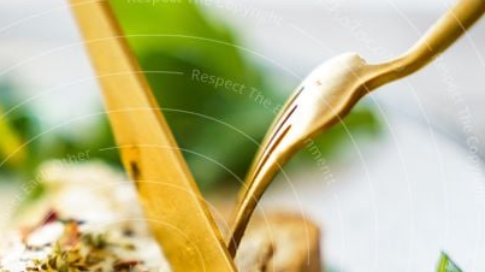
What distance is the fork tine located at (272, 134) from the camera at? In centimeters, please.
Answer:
29.5 centimeters.
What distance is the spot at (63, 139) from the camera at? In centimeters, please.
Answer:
34.4 centimeters.
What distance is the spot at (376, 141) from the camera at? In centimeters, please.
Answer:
33.9 centimeters.
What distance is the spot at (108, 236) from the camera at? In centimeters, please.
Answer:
29.3 centimeters.
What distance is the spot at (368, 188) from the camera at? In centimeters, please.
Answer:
33.1 centimeters.
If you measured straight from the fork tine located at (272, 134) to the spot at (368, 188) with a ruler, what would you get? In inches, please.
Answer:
1.8 inches.
